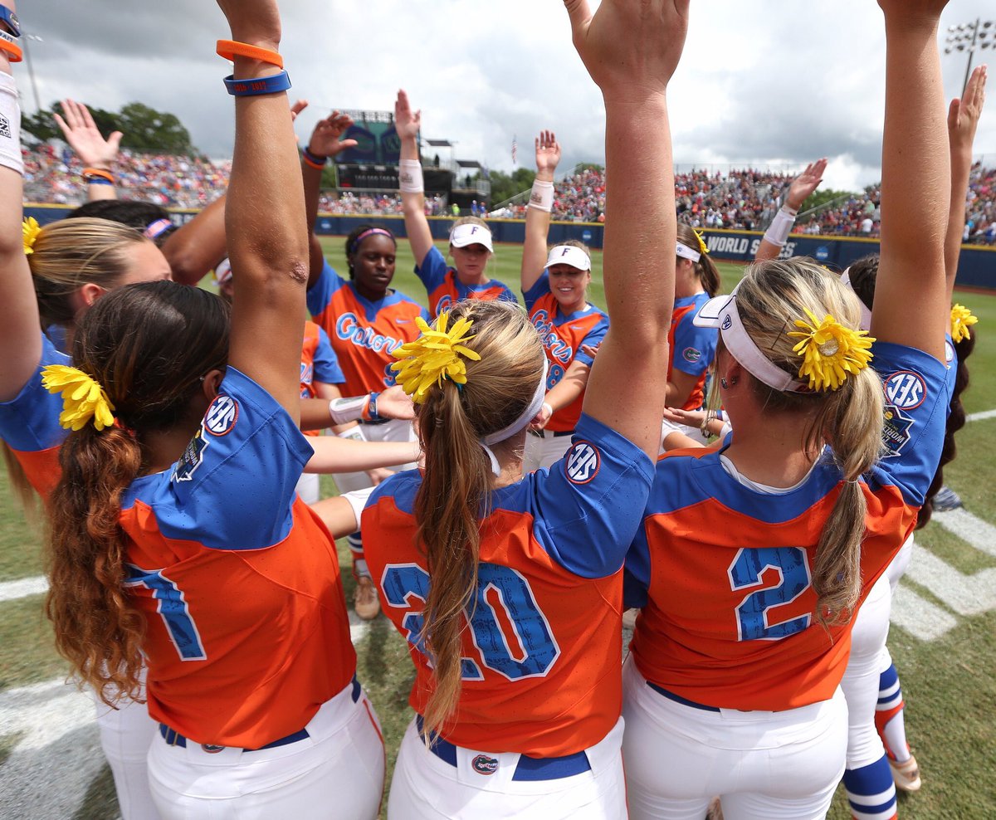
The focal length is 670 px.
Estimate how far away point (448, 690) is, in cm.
74.2
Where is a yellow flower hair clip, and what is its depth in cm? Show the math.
Pixel: (434, 357)
Edge pixels: (402, 388), (471, 321)
Span in pixels = sqrt((471 - 402)^2 + (388 - 321)^2) = 96 px
Actual span: about 10.3 cm
Distance from the camera = focal length * actual span / span in pixels = 670 * 10.3 / 96 = 71.9 cm
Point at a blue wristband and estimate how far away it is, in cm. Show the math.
Pixel: (258, 85)
Edge pixels: (226, 88), (290, 82)
Span in pixels = sqrt((290 - 226)^2 + (88 - 82)^2) = 64 px
Actual span: about 6.6 cm
Distance from the camera = focal length * actual span / span in pixels = 670 * 6.6 / 64 = 69.1 cm
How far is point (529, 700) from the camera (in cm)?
78.4
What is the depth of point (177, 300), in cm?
79.7
